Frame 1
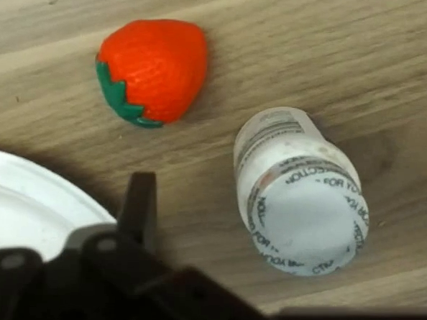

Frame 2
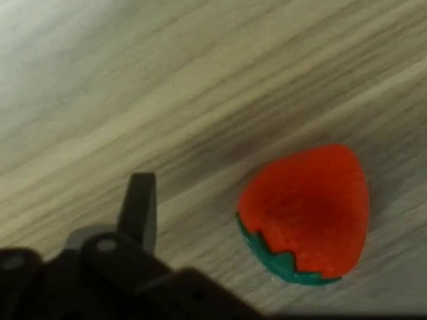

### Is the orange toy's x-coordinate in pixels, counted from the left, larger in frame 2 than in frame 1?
Yes.

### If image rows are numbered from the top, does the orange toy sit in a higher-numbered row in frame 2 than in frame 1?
Yes.

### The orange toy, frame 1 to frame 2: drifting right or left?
Right.

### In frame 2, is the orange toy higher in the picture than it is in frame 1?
No.

